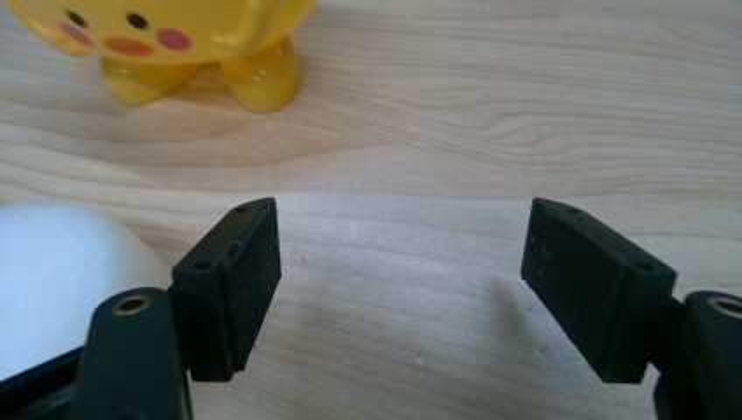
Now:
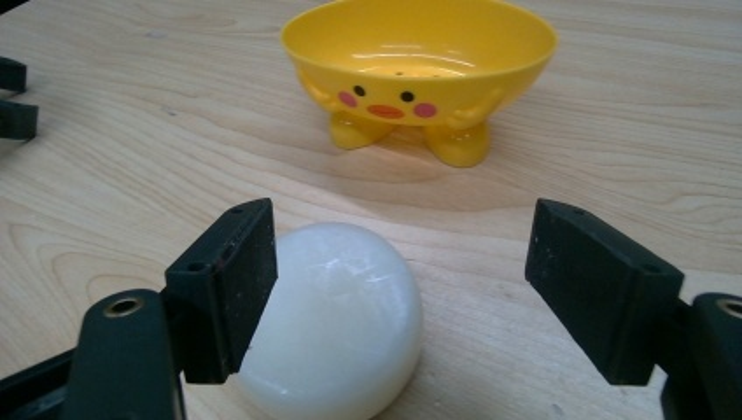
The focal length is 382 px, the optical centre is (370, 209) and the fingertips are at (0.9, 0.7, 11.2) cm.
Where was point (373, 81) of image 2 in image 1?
[82, 2]
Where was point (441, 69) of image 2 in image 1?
out of view
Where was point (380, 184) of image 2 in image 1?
[167, 144]
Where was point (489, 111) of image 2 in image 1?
[258, 34]
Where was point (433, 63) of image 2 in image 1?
out of view
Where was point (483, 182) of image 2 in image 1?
[289, 127]
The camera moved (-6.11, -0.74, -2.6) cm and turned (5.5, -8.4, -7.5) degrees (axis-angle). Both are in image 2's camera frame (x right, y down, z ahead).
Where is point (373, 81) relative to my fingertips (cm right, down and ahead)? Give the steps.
Same point in image 1: (82, 2)
Lens distortion: small
Without the rotation = (82, 2) rotated by (-5.5, 8.4, 7.5) degrees = (195, 35)
Parallax in x = 195 - 373 = -178 px
Pixels from centre = 195 - 370 = -175 px
Depth = (focal length * move right - pixels from centre * move ahead) / parallax = (382 * (-6.11) - (-175) * (-2.6)) / (-178) = (-2334.02 - 455) / (-178) = -2789.02 / (-178) = 15.7 cm
Right of the camera = (x - centre x) * depth / focal length = (373 - 370) * 15.7 / 382 = 0.1 cm
Down from the camera = (y - centre y) * depth / focal length = (81 - 209) * 15.7 / 382 = -5.3 cm
From the fingertips = (right, down, depth) - fingertips = (0.1, -5.3, 15.7) - (0.9, 0.7, 11.2) = (-0.8, -6.0, 4.5) cm
Between the fingers? no
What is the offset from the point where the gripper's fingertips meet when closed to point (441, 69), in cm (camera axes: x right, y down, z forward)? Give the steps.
Same point in image 1: out of view, so can't triangulate
Estimated depth: about 20.8 cm
Right of the camera = (x - centre x) * depth / focal length = (441 - 370) * 20.8 / 382 = 3.9 cm
Down from the camera = (y - centre y) * depth / focal length = (69 - 209) * 20.8 / 382 = -7.6 cm
From the fingertips = (right, down, depth) - fingertips = (3.9, -7.6, 20.8) - (0.9, 0.7, 11.2) = (3.0, -8.3, 9.6) cm
Between the fingers? no
